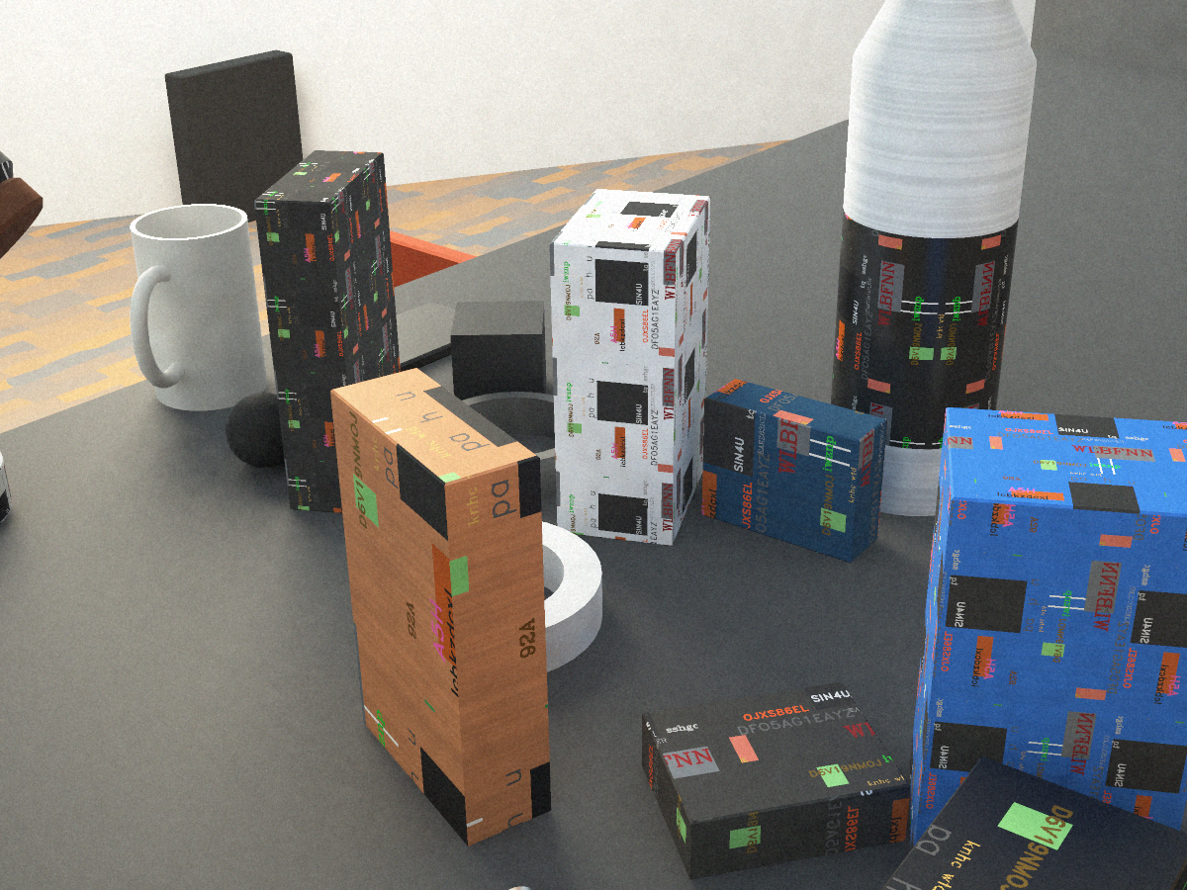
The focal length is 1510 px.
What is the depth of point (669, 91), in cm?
424.9
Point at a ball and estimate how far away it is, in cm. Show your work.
Position in the image: (256, 430)
Endpoints: (249, 396), (257, 466)
Apparent span = √((257 - 249)² + (466 - 396)²) = 70 px
True span ≈ 4.0 cm
Distance from the camera = focal length · true span / apparent span = 1510 · 4.0 / 70 = 86.3 cm
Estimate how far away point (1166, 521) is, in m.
0.48
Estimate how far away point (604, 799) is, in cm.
60.4
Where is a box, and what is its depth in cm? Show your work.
Position in the image: (793, 468)
Endpoints: (704, 447), (881, 494)
Apparent span = √((881 - 704)² + (494 - 447)²) = 183 px
True span ≈ 9.4 cm
Distance from the camera = focal length · true span / apparent span = 1510 · 9.4 / 183 = 77.6 cm
